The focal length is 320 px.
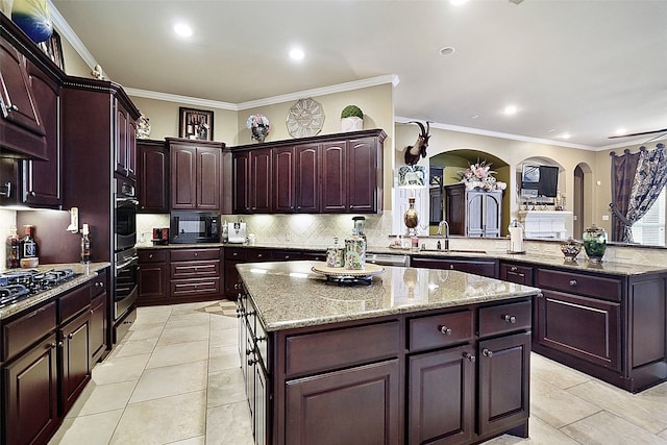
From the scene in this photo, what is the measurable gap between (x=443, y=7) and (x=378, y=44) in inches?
32.7

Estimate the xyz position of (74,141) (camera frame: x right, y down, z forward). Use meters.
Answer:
(-2.34, -0.73, 2.91)

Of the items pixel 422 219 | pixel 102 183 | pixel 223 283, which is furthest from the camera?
pixel 422 219

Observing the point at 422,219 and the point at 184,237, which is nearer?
the point at 184,237

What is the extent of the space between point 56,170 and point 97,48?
198cm

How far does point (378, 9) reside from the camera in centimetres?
307

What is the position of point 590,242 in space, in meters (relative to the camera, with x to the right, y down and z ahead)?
(2.44, 0.19, 3.05)

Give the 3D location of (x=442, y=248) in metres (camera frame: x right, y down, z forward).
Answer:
(1.47, 0.35, 4.34)

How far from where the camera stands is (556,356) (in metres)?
3.06

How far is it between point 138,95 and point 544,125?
7.66 meters

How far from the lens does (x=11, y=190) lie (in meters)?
2.20

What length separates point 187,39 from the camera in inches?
142

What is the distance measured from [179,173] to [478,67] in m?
4.57

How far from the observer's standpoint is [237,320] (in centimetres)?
417

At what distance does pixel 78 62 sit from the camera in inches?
147

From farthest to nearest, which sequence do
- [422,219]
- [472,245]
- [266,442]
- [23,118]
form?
[422,219] > [472,245] > [23,118] > [266,442]

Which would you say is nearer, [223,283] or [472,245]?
[472,245]

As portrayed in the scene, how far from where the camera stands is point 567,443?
1897 mm

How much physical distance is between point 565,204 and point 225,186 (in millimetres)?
8032

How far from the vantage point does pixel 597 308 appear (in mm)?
2639

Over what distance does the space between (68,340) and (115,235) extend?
1279 mm

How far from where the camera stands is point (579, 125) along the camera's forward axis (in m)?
6.71

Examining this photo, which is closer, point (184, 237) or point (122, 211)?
point (122, 211)
